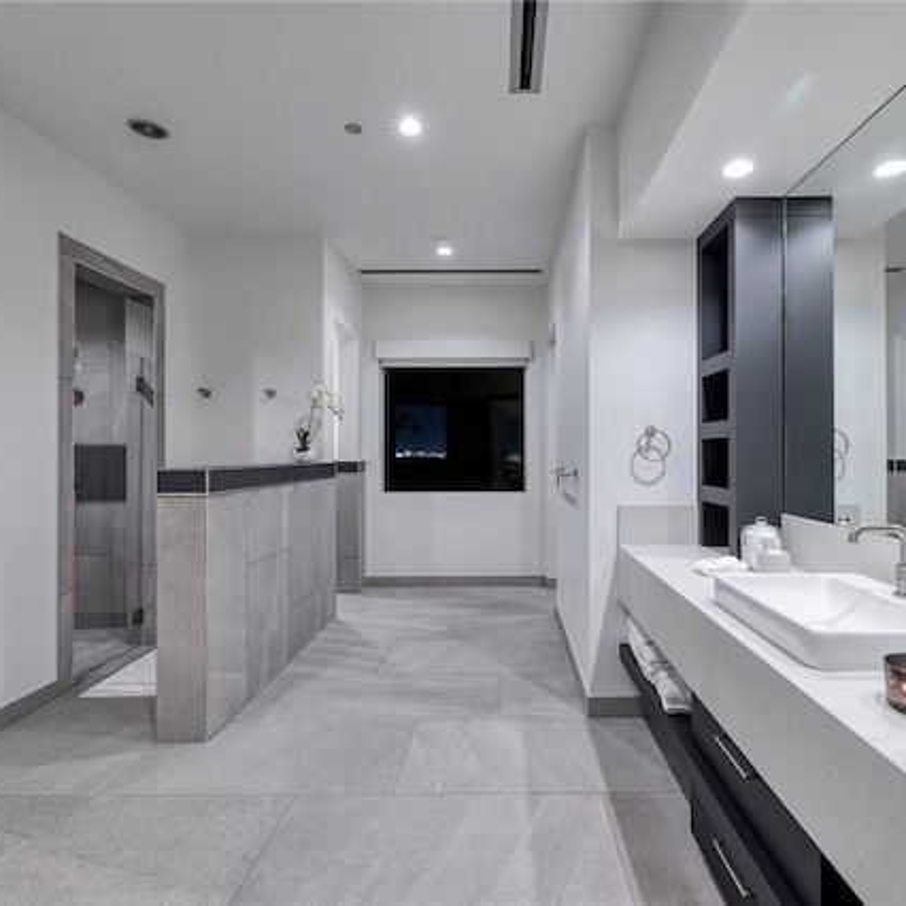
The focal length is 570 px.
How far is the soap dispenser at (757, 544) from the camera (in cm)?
202.7
